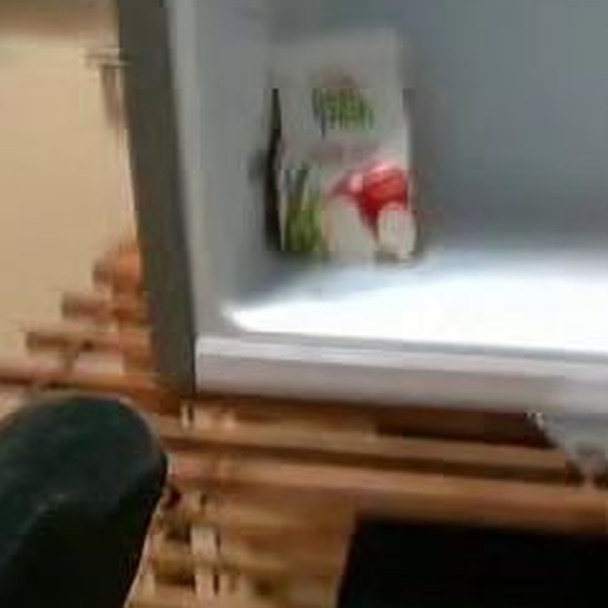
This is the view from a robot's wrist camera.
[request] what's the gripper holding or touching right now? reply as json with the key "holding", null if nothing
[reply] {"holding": null}
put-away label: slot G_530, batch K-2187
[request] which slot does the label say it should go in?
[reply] slot G_530
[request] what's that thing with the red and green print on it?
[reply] it looks like a white packet or carton with red and green pictures on the front.
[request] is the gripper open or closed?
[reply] looks open
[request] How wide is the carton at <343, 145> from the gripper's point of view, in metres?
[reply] approximately 0.07 m
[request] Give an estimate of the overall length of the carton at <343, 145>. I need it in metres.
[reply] approximately 0.12 m
